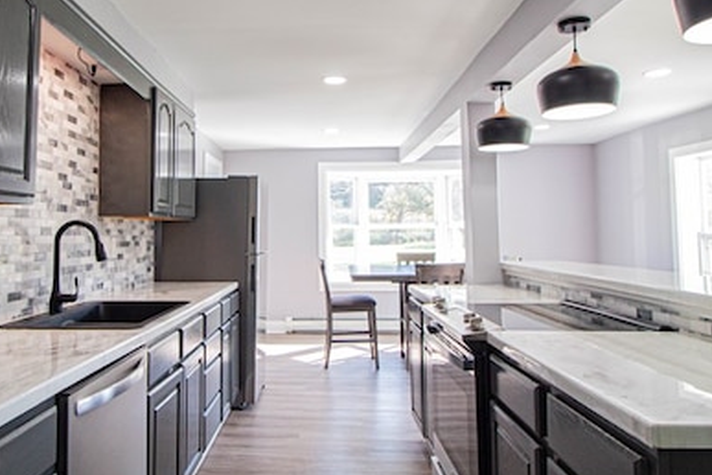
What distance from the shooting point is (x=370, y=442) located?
3358 millimetres

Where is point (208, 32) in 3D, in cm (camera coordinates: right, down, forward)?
(-86, -119, 299)

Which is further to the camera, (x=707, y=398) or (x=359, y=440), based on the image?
(x=359, y=440)

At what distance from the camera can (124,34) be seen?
8.84 feet

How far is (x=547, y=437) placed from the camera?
55.3 inches

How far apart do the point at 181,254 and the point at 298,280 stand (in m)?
3.19

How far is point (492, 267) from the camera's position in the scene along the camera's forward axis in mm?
3621

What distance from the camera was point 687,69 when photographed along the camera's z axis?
4.18 m

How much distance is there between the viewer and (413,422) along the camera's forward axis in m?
3.74

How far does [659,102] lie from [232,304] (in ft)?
13.9

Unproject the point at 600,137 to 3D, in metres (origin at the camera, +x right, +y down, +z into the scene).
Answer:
(2.93, -1.24, 6.97)

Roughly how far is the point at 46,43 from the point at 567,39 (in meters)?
2.38

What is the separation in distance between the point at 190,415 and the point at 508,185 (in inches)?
227

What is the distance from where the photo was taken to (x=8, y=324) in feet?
6.18

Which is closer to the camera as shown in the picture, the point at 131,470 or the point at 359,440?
the point at 131,470

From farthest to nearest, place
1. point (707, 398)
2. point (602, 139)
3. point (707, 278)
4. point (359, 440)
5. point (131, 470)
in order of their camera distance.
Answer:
1. point (602, 139)
2. point (359, 440)
3. point (707, 278)
4. point (131, 470)
5. point (707, 398)

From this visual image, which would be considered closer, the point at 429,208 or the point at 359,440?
the point at 359,440

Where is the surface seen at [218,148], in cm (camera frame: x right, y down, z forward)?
(-181, -116, 677)

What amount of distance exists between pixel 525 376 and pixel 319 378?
3.42 m

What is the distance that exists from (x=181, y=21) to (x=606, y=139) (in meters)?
5.84

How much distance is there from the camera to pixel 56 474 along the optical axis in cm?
128

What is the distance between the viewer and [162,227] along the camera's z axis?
152 inches

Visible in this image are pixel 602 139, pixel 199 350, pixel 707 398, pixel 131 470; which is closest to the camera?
pixel 707 398
